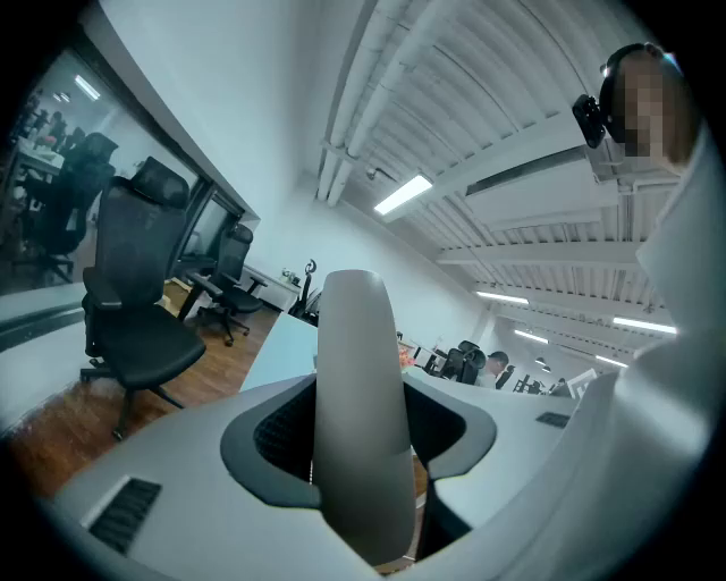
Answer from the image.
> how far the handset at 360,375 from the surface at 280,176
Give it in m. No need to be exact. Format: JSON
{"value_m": 2.8}
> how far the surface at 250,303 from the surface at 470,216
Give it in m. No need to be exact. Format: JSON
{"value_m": 3.4}
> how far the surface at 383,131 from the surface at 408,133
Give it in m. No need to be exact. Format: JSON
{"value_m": 0.3}
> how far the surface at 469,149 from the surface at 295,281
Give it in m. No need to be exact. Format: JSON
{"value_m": 2.9}
